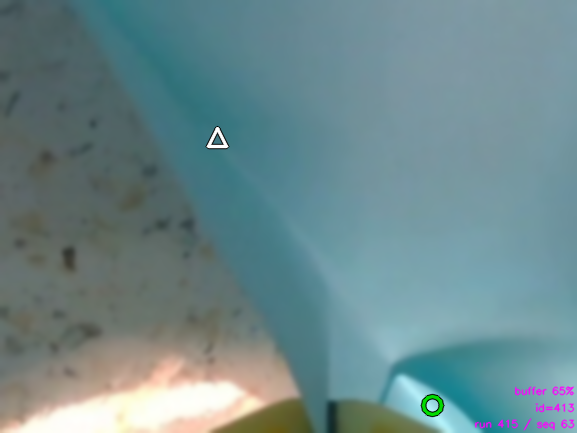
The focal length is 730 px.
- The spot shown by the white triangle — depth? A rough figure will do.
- approx. 11 cm
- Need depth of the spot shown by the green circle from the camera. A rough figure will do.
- approx. 14 cm
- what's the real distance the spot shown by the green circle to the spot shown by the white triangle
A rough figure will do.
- approx. 7 cm
